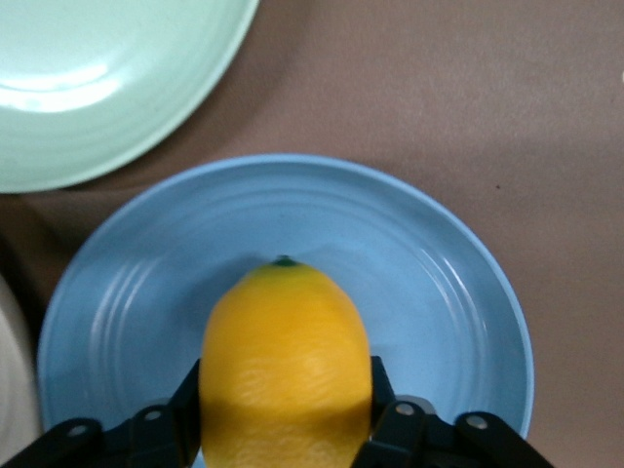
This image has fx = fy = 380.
(1) Is the lemon near column 285, row 374 at a shallower depth than point column 350, row 65?
Solution: yes
(2) Estimate depth: point column 220, row 423. In millimetres, please. Just the number.
Solution: 112
(3) Any idea how far the lemon near column 285, row 374 is from point column 587, row 184 in millimetres? Just the number.
Solution: 148
(4) Can you tell how far point column 587, row 184 is from the camera in millimetres? Just the number.
Solution: 159
(5) Tell me the distance between the camera and point column 483, row 382. In millimetres, please. Just the number.
Solution: 162
(6) i need the depth for point column 255, row 90
In millimetres, please. Just the number.
Solution: 152
(7) depth from camera for point column 46, row 392
In millimetres, please. Just the number.
Solution: 140
(8) What's the depth of point column 211, row 323 in this frame in millimetres? Just the number.
Solution: 129
